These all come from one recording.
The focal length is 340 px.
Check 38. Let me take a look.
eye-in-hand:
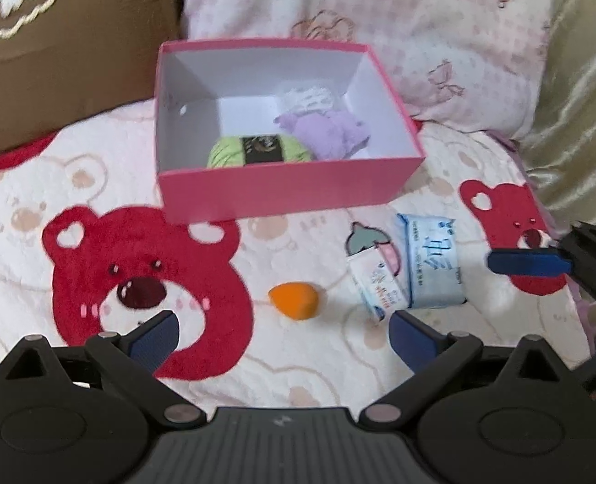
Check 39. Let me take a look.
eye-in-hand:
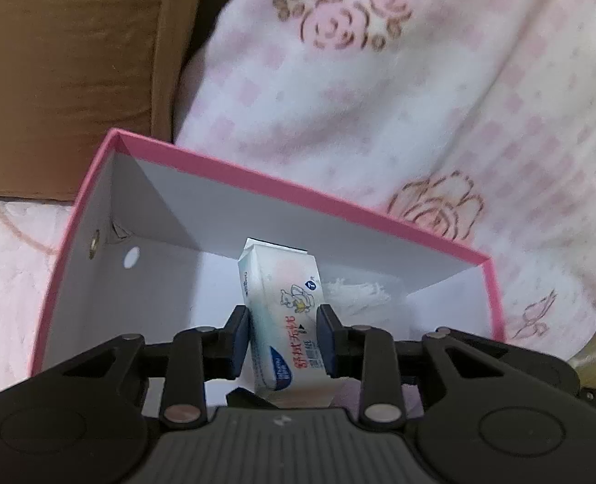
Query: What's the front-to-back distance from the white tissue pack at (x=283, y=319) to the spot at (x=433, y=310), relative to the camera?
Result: 0.145 m
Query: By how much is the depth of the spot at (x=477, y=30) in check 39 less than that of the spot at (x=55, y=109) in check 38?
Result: 0.212 m
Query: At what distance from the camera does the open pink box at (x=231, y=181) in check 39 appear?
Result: 0.173 m
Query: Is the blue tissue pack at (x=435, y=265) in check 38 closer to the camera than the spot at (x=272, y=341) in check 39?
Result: No
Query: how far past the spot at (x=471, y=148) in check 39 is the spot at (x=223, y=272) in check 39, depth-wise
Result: 0.043 m
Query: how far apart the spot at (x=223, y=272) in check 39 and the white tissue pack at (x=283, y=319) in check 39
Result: 0.114 m
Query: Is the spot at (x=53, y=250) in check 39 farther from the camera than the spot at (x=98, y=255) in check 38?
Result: No
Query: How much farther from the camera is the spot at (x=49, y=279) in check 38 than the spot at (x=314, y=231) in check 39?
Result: 0.099 m
